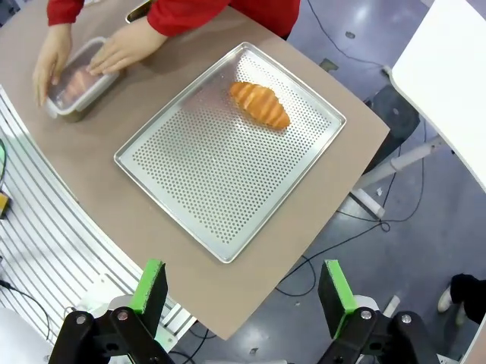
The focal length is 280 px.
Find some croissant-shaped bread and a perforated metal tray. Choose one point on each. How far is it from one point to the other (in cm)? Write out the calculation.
Croissant-shaped bread: pixel (259, 103), depth ≈ 52.4 cm
Perforated metal tray: pixel (205, 174), depth ≈ 52.4 cm
Offset in the image plane ≈ 17.5 cm
Depth offset = 52.4 - 52.4 = 0.0 cm
Distance = sqrt(offset in the image plane^2 + depth offset^2) = sqrt(17.5^2 + 0.0^2) = 17.5 cm
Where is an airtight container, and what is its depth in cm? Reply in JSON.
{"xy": [76, 89], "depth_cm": 50.1}
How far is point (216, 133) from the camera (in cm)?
54.6
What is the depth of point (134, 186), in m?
0.506
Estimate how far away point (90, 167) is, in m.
0.503
